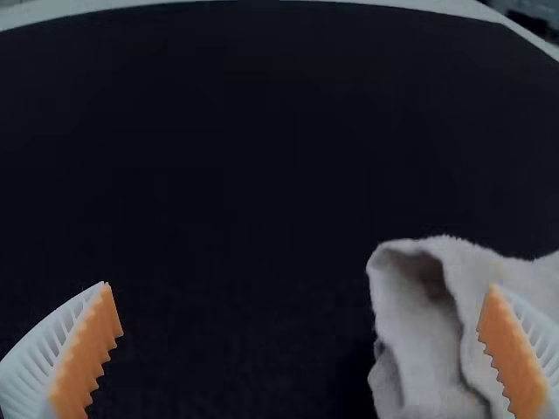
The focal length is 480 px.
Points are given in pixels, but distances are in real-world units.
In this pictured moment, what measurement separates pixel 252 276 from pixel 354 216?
92 millimetres

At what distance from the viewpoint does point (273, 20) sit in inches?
26.50

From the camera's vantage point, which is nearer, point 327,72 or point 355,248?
point 355,248

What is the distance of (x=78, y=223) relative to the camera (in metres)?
0.286

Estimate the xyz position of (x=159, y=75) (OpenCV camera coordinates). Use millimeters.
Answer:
(-154, -151, 470)

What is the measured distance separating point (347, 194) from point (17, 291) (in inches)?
9.50

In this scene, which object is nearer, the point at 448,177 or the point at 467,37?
the point at 448,177

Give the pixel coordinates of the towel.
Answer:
(476, 275)

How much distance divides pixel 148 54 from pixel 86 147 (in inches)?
8.42

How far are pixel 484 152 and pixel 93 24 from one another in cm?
57.0

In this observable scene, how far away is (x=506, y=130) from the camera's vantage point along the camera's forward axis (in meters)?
0.495

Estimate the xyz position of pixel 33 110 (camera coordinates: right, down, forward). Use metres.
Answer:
(-0.268, -0.107, 0.392)

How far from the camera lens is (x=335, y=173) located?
0.370 m

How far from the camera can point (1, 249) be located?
0.255m

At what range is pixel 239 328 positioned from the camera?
9.70 inches

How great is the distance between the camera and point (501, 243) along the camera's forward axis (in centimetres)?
33.3

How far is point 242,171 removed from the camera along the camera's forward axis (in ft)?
1.161

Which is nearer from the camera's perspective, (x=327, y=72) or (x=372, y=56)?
(x=327, y=72)
